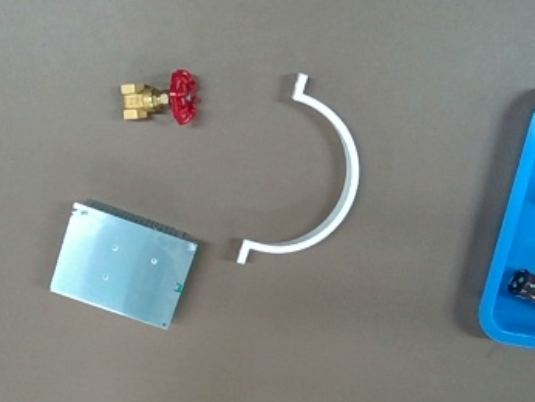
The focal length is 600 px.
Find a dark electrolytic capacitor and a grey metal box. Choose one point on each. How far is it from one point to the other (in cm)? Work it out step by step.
Dark electrolytic capacitor: pixel (529, 286), depth ≈ 60.9 cm
Grey metal box: pixel (122, 263), depth ≈ 60.9 cm
Offset in the image plane ≈ 41.6 cm
Depth offset = 60.9 − 60.9 = 0.0 cm
Straight-line distance = √(offset in the image plane² + depth offset²) = √(41.6² + 0.0²) = 41.6 cm
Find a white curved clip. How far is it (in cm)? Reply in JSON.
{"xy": [350, 189], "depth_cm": 59.6}
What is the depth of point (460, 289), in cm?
63.8
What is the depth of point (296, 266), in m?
0.641
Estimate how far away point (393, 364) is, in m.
0.662
